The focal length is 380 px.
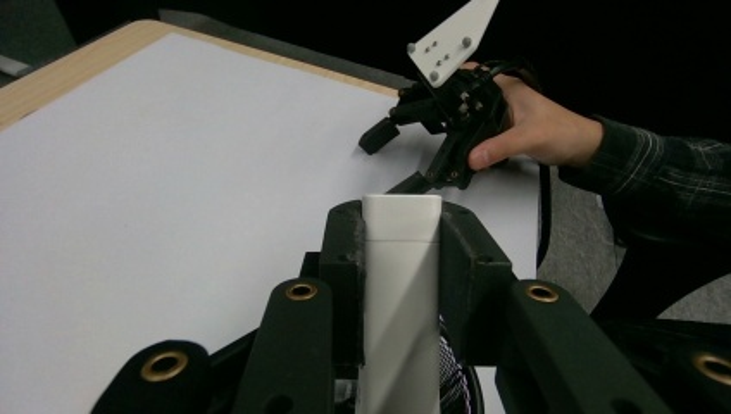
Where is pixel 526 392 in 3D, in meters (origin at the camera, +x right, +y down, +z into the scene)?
(0.028, 0.032, 0.065)

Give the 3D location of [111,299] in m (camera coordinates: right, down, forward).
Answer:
(-0.180, 0.065, 0.262)

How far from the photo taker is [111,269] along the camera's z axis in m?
0.28

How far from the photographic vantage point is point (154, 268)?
0.28m

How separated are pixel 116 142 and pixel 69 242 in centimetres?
11.9

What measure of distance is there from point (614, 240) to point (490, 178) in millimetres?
1087

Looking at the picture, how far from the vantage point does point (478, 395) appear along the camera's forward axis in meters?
0.15

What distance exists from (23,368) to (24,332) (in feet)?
0.08

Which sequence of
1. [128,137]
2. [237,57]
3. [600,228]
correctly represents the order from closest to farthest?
[128,137] < [237,57] < [600,228]

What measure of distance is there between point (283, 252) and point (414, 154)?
0.18 m

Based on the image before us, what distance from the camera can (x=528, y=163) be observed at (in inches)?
16.33

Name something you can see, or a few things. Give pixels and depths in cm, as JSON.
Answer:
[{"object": "white flat bar", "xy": [400, 285], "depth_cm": 9.4}]

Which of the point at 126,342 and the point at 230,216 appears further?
the point at 230,216

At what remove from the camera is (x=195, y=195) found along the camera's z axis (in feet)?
1.09

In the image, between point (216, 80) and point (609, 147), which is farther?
point (216, 80)

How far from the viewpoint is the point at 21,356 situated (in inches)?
9.15

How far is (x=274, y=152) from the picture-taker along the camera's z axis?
1.249 ft

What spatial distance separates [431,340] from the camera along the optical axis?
94mm
